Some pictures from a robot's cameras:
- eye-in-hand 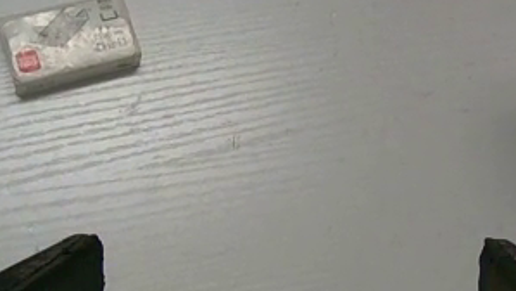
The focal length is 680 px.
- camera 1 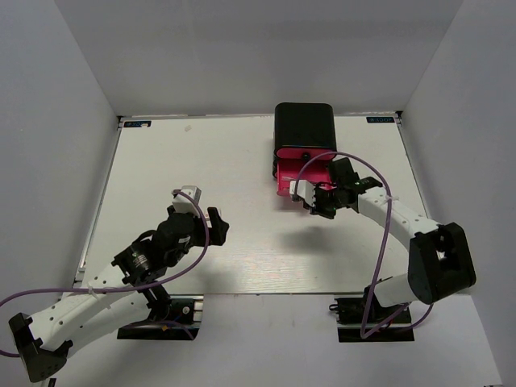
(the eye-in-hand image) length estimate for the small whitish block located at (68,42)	5.1 cm
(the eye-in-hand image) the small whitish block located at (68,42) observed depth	28.5 cm
